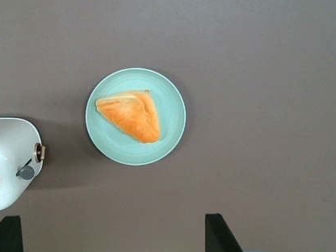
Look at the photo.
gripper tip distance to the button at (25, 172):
15.8 inches
